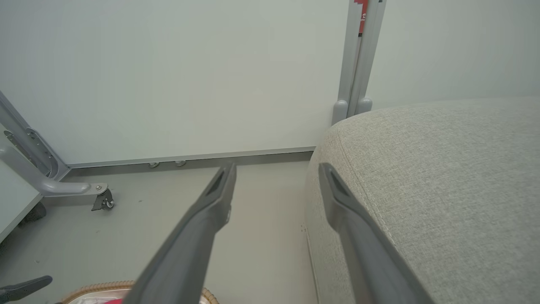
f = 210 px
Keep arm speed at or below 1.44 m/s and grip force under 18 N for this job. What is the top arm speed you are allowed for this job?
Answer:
My arm speed is limited to 1.44 m/s.
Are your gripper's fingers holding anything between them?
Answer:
No, nothing is held.
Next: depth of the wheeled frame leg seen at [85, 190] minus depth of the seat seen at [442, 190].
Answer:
Around 0.482 m deeper.
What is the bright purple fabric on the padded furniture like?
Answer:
The fabric isn't purple; it is a light beige-grey with a woven look.
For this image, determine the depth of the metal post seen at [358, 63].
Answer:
Roughly 0.545 m.
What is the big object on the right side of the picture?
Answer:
It is a rounded, fabric-covered piece of furniture, like a padded seat.
